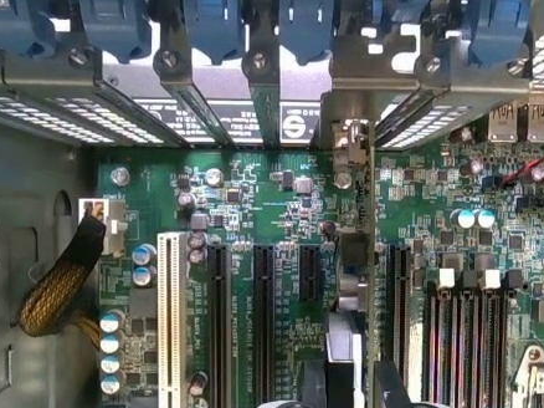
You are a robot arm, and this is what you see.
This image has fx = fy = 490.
does point (78, 407) sit further than 0.1 m away from the lens Answer: yes
The green motherboard @ (273, 198) is how far from point (486, 389)? Measure in meters. A rough figure will do. Answer: roughly 0.13 m
the camera and the green motherboard @ (273, 198) less than 0.5 m apart? Answer: yes
Estimate the camera's range to point (139, 153). Measure in meters. A rough figure will do. Answer: roughly 0.23 m
Based on this photo, what's the distance between point (214, 361) and point (139, 153)? Measure in meters. A rough figure will do. Answer: roughly 0.10 m
i need the depth for point (41, 259)
Measure in meters. A rough figure will do. Answer: roughly 0.19 m
Estimate depth: point (486, 389). Measure in meters. A rough figure will do. Answer: roughly 0.22 m
How far is point (220, 185) from where the picture was taken? Measure in meters. A rough figure will do. Answer: roughly 0.22 m
